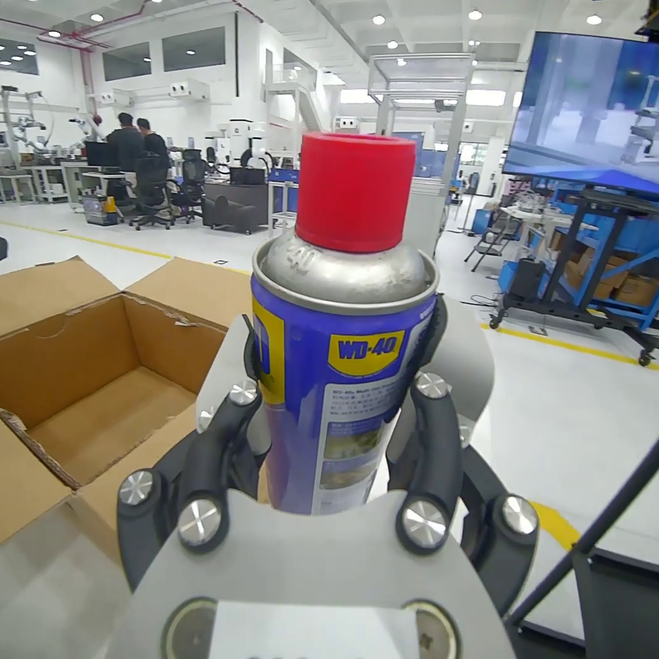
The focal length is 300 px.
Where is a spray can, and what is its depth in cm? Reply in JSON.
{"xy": [342, 298], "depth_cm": 8.2}
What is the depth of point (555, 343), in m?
2.081
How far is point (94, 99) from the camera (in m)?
5.476
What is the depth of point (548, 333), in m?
2.202
